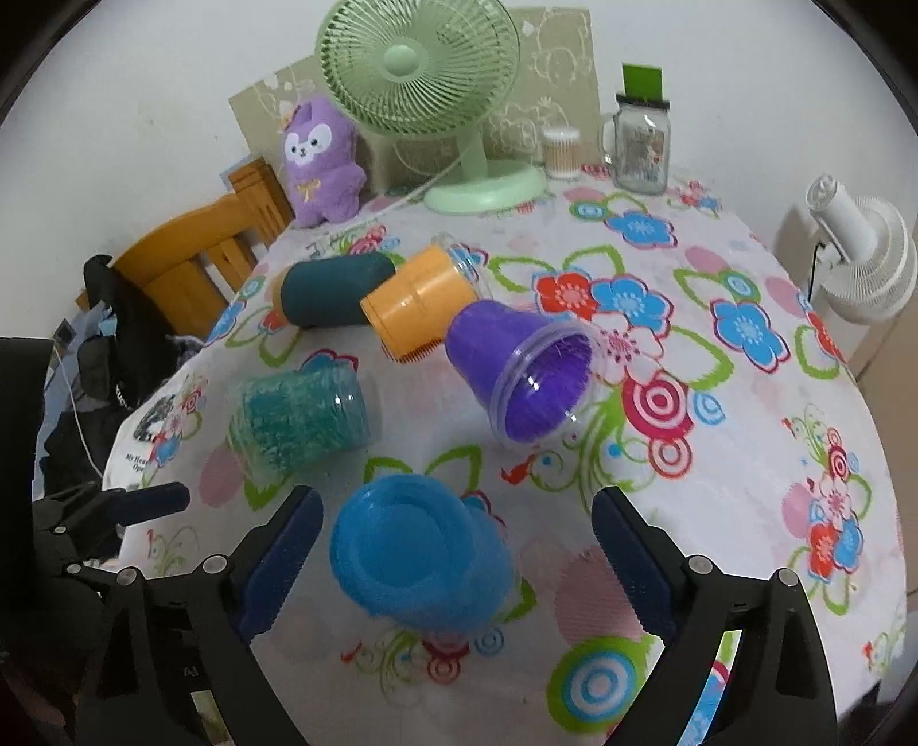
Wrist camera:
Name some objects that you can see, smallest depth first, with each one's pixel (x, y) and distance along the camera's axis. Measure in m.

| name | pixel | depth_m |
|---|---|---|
| blue cup | [406, 549] | 0.110 |
| purple cup | [545, 424] | 0.209 |
| orange cup | [413, 310] | 0.236 |
| glass jar | [638, 159] | 0.336 |
| toothpick container | [560, 145] | 0.391 |
| purple plush toy | [325, 181] | 0.431 |
| wooden chair | [166, 264] | 0.592 |

